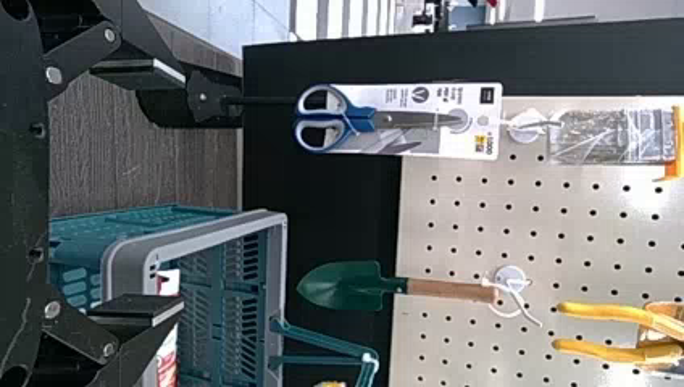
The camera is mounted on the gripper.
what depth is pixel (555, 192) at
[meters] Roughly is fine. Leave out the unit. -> 0.40
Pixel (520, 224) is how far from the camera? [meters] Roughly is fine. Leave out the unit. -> 0.41
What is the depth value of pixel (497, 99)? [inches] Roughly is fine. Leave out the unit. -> 14
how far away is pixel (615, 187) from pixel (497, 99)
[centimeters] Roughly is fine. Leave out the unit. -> 17
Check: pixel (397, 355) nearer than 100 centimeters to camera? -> yes
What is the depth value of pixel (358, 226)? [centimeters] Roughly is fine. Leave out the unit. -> 46
